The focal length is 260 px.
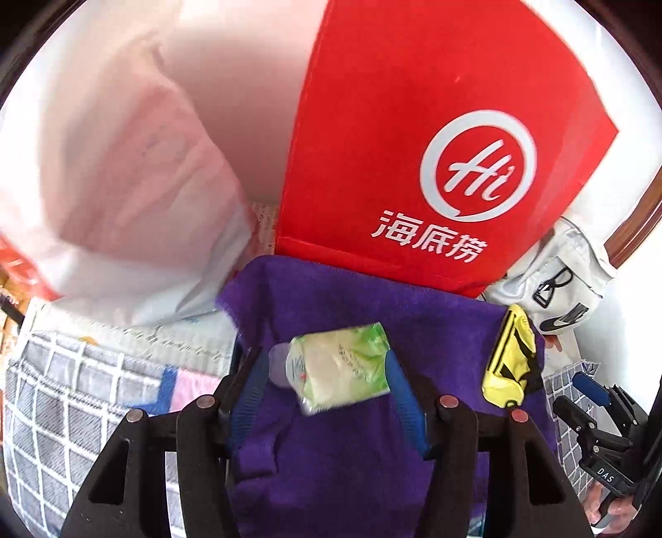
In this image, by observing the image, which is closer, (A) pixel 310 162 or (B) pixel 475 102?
(B) pixel 475 102

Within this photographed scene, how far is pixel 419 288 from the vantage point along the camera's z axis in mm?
219

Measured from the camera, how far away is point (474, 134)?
10.4cm

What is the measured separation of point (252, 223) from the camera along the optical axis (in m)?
0.19

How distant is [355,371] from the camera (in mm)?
166

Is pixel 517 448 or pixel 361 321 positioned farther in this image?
pixel 361 321

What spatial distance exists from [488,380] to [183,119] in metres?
0.31

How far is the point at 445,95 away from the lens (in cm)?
8.9

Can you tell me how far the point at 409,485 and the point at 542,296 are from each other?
265 millimetres

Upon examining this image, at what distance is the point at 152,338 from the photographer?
16.3 cm

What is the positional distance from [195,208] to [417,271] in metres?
0.18

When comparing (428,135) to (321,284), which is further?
(321,284)

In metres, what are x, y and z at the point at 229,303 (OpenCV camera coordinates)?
(-0.063, 0.010, 0.155)

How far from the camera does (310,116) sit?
0.356ft

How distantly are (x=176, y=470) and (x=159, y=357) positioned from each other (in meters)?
0.09

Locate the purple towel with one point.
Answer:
[352,476]

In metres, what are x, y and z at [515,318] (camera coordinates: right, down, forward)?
(0.212, 0.035, 0.228)

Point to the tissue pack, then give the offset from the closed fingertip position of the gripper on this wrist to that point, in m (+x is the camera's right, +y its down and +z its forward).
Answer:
(341, 366), offset (0.010, 0.018, 0.035)

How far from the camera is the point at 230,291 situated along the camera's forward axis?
0.16 metres
